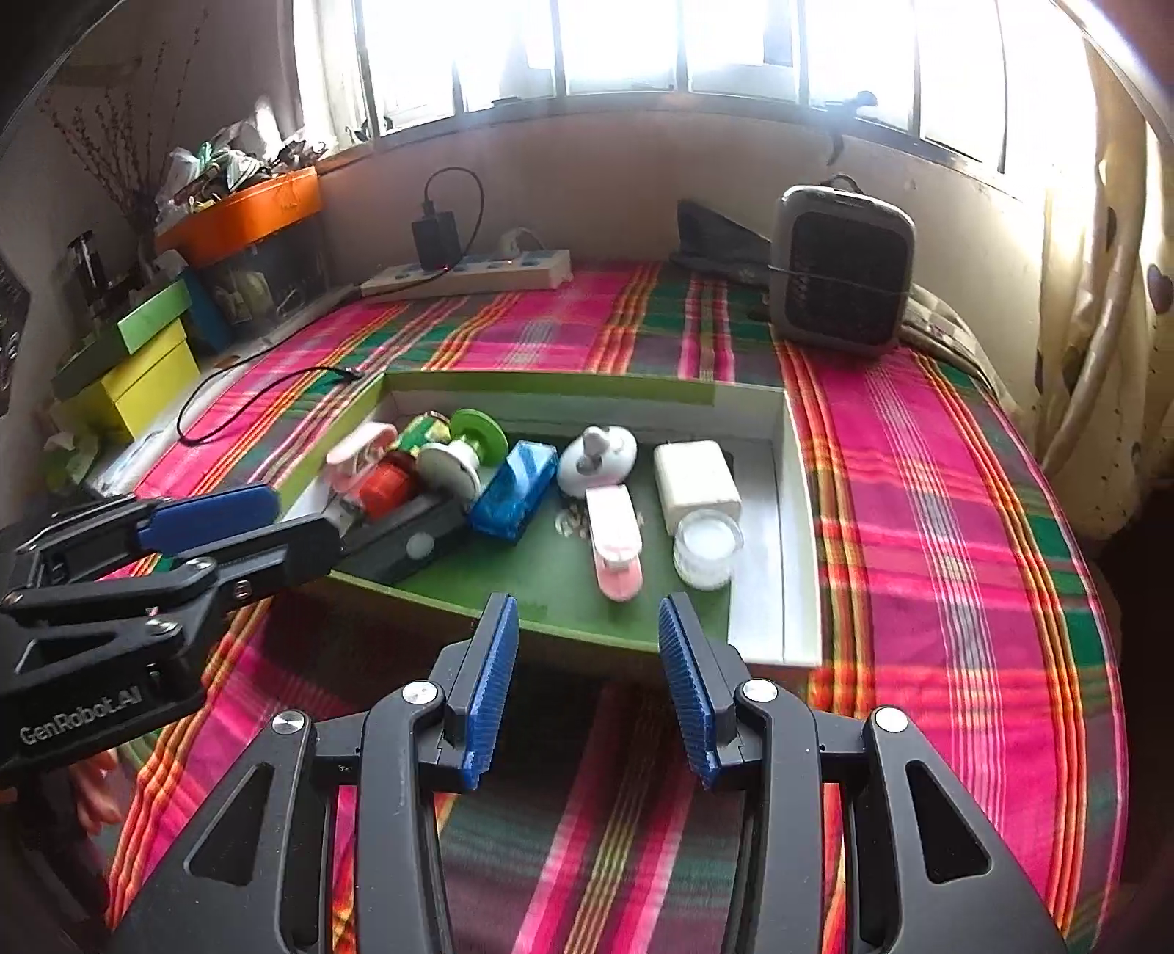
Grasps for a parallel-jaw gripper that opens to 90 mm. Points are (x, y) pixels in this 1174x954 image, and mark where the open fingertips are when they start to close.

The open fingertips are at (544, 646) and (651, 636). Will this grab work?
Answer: No

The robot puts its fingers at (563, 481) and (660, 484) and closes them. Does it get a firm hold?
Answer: No

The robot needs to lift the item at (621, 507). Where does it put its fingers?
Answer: [[567, 561], [661, 547]]

